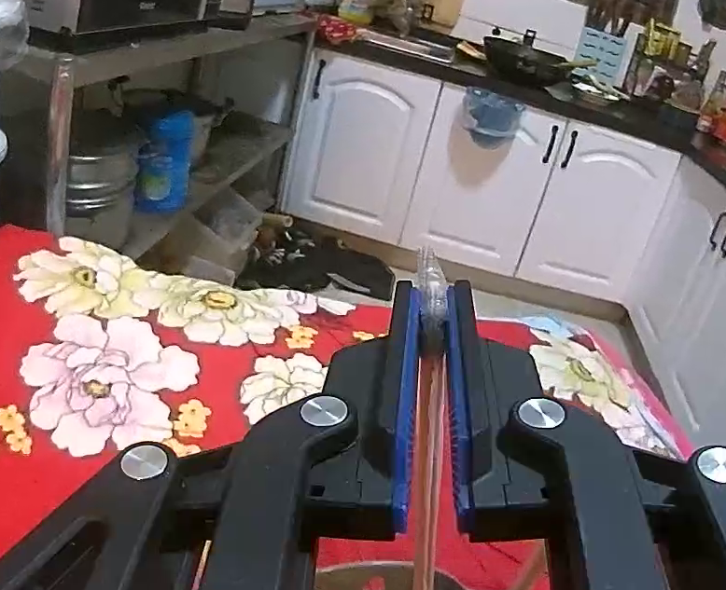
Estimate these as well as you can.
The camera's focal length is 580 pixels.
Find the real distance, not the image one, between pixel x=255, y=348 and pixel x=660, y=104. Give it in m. roughly 1.901 m
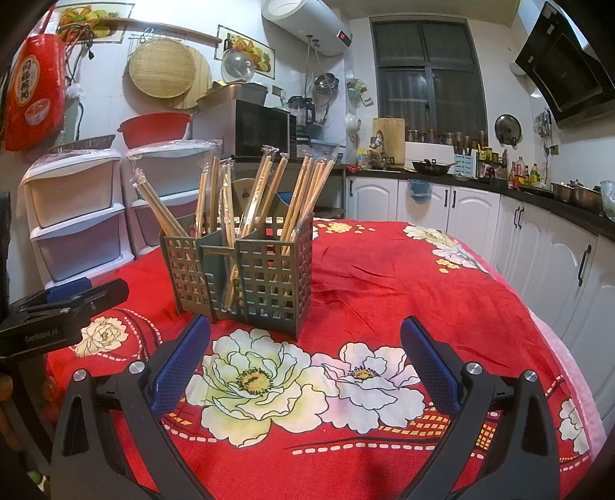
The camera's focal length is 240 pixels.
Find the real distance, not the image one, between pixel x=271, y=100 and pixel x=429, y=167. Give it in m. roughly 1.246 m
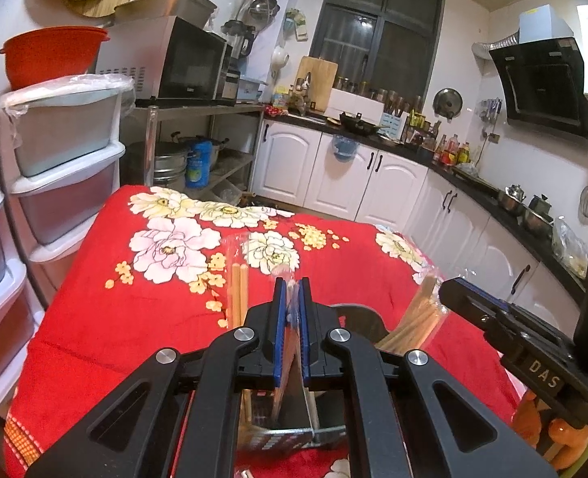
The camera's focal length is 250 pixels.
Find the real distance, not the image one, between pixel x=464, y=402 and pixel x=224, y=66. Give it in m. roughly 1.130 m
